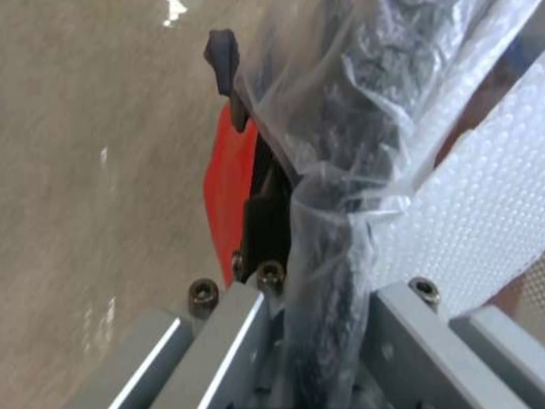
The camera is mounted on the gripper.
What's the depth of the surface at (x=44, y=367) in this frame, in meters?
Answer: approximately 0.337 meters
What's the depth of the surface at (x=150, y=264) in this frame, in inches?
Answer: approximately 15.9 inches
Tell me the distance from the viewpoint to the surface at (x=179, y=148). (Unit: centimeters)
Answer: approximately 43.0 centimeters
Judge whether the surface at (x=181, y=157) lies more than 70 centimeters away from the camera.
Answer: no
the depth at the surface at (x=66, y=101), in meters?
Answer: approximately 0.369 meters
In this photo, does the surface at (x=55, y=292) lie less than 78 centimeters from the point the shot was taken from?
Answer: yes
